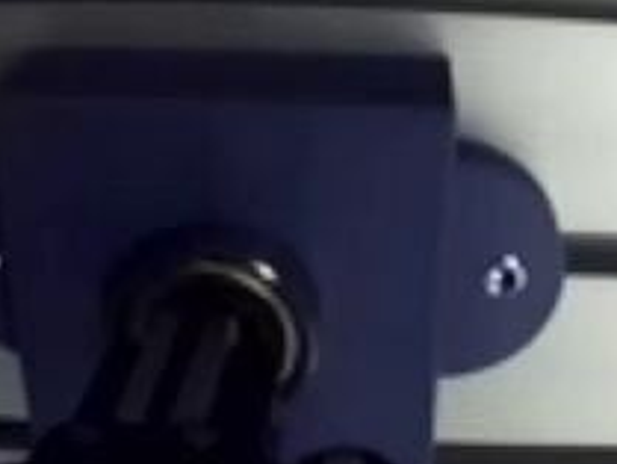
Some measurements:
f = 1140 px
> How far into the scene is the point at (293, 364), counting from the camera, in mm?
The point at (293, 364) sits about 182 mm away.
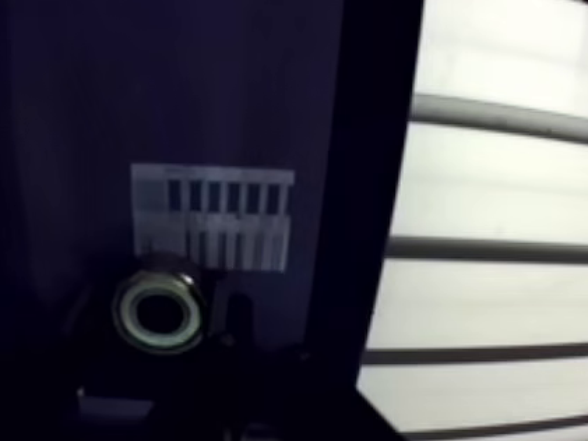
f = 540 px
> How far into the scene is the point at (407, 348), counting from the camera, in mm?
The point at (407, 348) sits about 207 mm away.
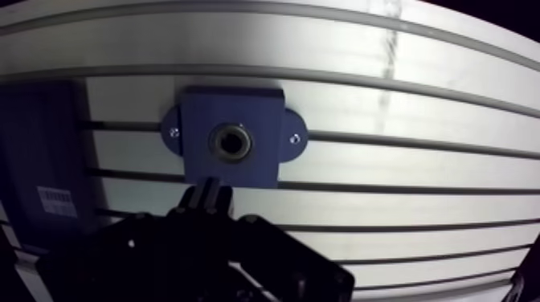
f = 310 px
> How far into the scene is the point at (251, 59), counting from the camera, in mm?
The point at (251, 59) sits about 222 mm away.
